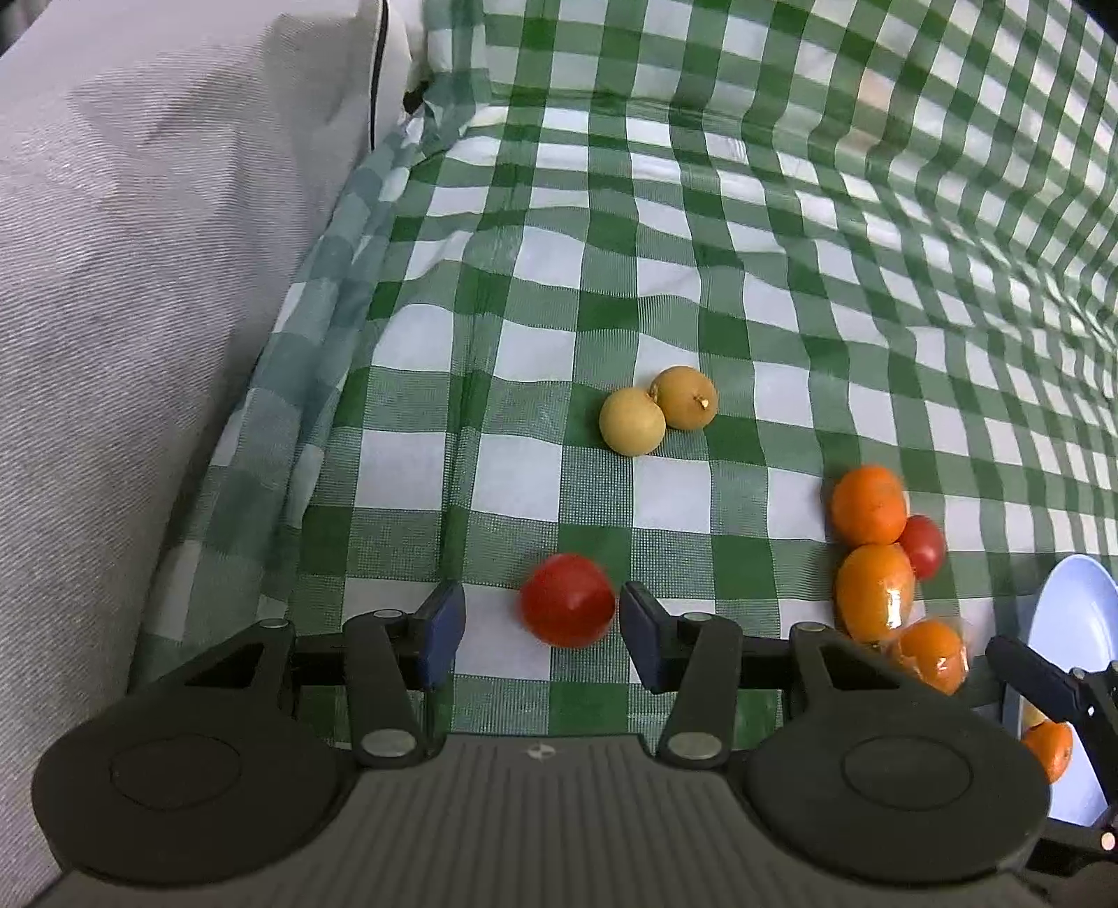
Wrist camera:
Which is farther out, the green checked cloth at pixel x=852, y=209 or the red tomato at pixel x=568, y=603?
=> the green checked cloth
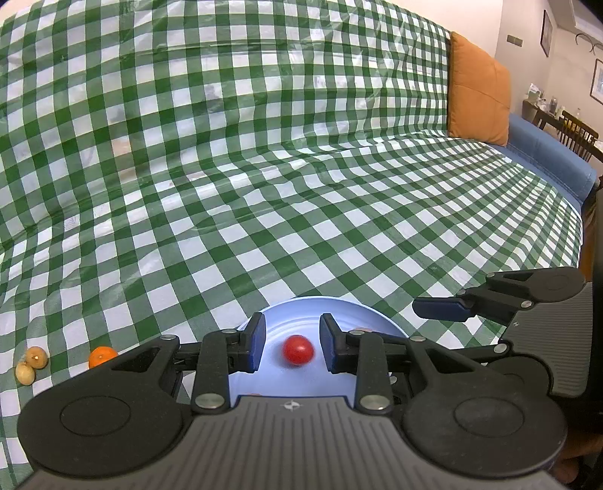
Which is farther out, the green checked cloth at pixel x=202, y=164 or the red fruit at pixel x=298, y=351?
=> the green checked cloth
